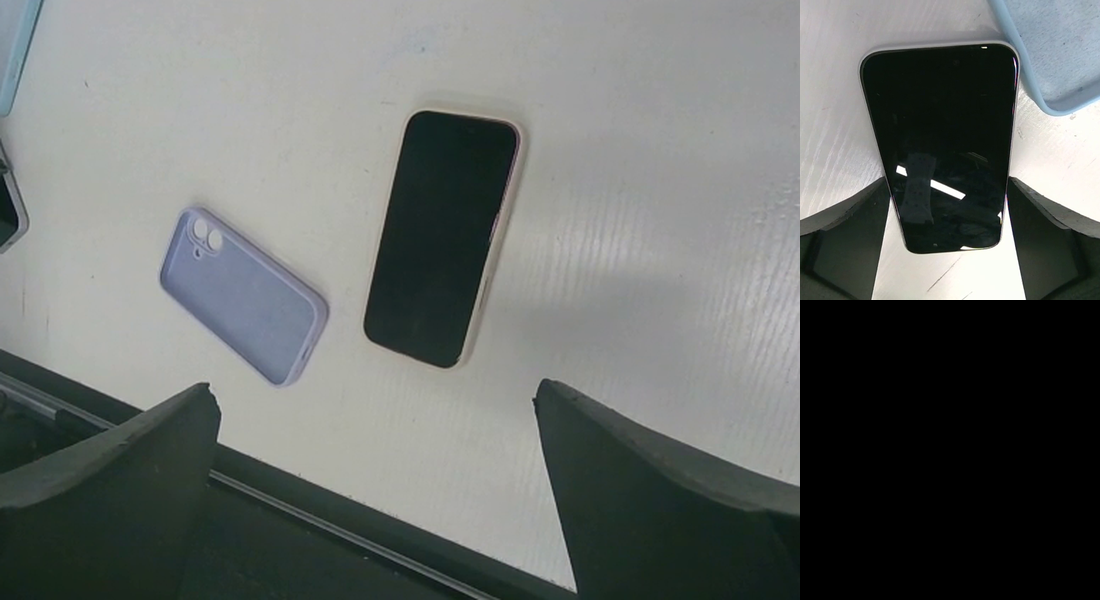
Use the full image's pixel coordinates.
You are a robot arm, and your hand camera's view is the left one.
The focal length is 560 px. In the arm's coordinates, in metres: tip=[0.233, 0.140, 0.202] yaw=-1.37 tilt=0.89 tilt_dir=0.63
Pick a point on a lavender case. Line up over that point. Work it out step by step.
Lavender case: pixel (241, 295)
Going straight down, the gripper lands at: (534, 328)
Offset right in the image: about -0.217 m
Offset up in the image: about 0.016 m
Image right, in the arm's axes = (cos(yaw), sin(yaw)) = (cos(-1.37), sin(-1.37)) = (0.199, -0.980)
Image up, in the arm's axes = (-sin(yaw), cos(yaw)) = (0.980, 0.199)
Move = offset right * image right + offset up * image up = -0.217 * (0.199, -0.980) + 0.016 * (0.980, 0.199) = (-0.028, 0.216) m
Target = tip + move = (0.233, 0.140) + (-0.028, 0.216) = (0.205, 0.356) m
Length of the move = sqrt((-0.028)^2 + 0.216^2) = 0.218 m
Already lined up (within 0.02 m)? 0.218 >= 0.02, so no
